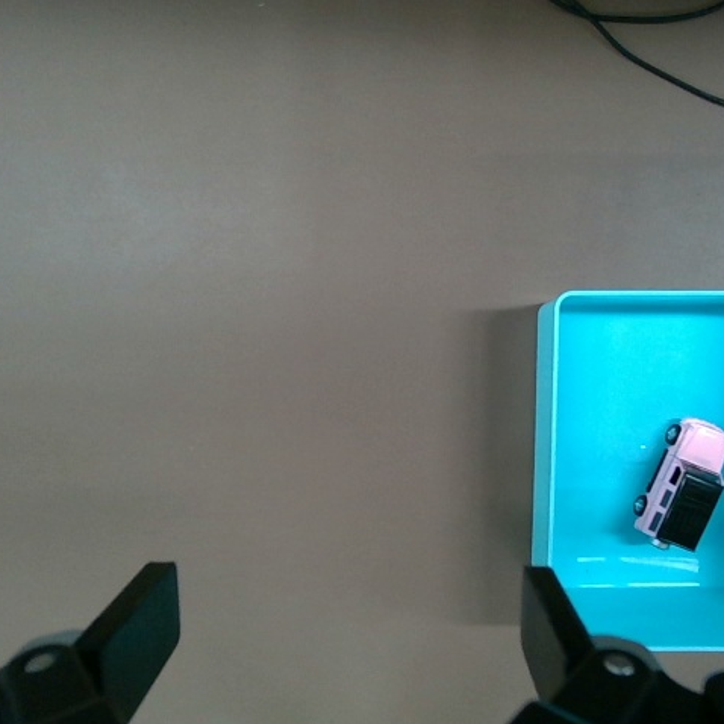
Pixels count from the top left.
Which is nearer the gripper: the turquoise bin at (547, 440), or the pink jeep toy at (683, 485)? Answer in a sentence.
Answer:
The turquoise bin is nearer.
